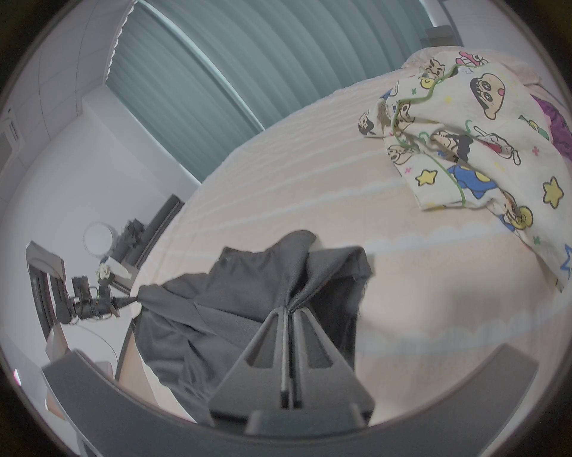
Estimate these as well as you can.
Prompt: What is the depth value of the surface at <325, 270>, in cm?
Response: 10.7 centimetres.

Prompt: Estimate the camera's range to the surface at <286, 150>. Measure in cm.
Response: 41.8 centimetres.

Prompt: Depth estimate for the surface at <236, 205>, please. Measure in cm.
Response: 36.3 centimetres.

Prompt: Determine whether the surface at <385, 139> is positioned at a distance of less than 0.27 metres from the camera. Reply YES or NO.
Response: YES.

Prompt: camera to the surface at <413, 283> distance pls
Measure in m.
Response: 0.087 metres.

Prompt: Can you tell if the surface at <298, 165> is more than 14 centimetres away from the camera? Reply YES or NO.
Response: YES.

